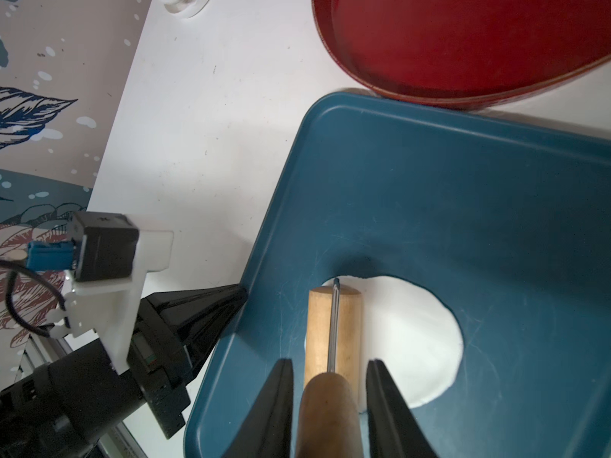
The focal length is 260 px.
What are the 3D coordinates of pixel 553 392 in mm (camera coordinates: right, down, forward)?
(147, 90, 139)

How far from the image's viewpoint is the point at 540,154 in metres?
0.155

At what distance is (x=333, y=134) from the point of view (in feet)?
0.797

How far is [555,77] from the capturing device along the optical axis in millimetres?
143

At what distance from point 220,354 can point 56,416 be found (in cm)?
12.2

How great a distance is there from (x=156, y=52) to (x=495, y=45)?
1.596 ft

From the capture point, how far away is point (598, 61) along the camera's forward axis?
0.130 m

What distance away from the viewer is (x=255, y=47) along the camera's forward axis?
1.049ft

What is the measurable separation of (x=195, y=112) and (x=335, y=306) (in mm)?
328

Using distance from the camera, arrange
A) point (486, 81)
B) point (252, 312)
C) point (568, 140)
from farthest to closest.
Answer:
point (252, 312) > point (486, 81) > point (568, 140)

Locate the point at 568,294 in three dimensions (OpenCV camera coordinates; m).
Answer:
(0.159, 0.037, 0.140)

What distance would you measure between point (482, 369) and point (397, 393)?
12.8cm

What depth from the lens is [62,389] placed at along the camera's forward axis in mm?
182

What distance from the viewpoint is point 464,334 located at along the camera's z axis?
166 millimetres

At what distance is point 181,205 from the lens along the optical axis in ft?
1.165

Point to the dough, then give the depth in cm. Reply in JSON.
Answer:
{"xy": [410, 337], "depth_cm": 18.3}

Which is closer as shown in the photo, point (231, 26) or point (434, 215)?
point (434, 215)

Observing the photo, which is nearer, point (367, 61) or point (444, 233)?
point (444, 233)
